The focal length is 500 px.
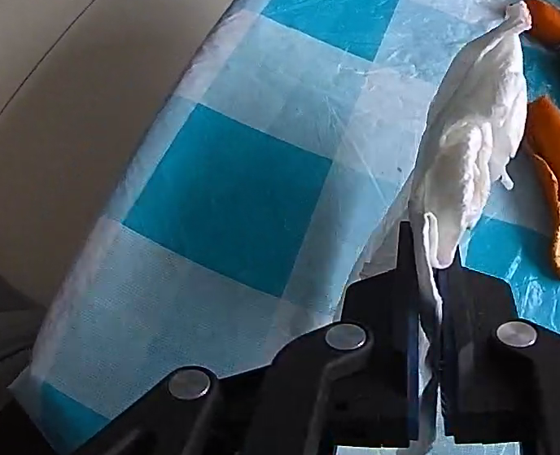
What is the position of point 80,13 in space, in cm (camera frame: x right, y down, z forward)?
(-37.0, -34.1, 77.9)

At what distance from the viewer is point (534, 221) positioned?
0.574ft

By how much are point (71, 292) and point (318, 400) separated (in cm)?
10.4

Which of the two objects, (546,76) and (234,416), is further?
(546,76)

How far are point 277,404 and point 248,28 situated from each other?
6.76 inches

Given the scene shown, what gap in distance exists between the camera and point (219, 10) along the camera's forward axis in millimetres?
814

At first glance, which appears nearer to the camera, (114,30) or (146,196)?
(146,196)

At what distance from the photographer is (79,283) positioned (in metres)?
0.150

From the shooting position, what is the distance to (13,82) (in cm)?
70.5

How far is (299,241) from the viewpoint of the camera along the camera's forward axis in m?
0.165

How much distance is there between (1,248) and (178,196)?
55.0 centimetres

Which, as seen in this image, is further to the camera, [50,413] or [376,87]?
[376,87]

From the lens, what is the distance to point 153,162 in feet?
0.561

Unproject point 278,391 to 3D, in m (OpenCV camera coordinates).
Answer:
(-0.001, 0.025, 0.074)

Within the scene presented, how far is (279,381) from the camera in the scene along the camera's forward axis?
7.6 cm

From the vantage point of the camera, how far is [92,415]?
133 millimetres

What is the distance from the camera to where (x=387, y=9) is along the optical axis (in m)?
0.221

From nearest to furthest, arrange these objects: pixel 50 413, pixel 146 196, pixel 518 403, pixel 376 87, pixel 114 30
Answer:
pixel 518 403 < pixel 50 413 < pixel 146 196 < pixel 376 87 < pixel 114 30

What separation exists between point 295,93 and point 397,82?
4.5cm

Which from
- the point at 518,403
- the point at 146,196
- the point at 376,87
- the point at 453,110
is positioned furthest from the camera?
the point at 376,87

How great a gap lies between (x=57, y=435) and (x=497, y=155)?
14.4 cm

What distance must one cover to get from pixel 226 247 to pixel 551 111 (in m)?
0.138

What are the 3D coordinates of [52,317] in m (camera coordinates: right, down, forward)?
(-0.073, 0.031, 0.146)
